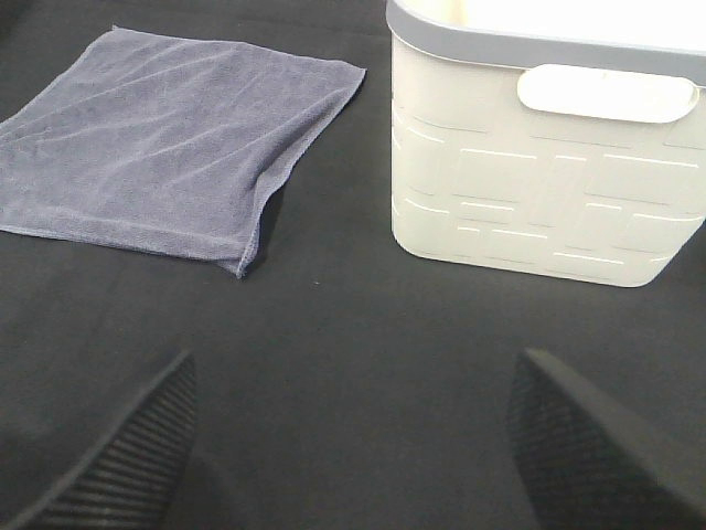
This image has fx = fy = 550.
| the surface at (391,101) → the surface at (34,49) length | 16.6 inches |
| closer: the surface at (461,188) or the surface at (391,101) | The surface at (461,188) |
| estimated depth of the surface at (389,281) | 17.5 inches |
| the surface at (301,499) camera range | 13.4 inches |
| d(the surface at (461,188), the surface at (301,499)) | 8.9 inches |
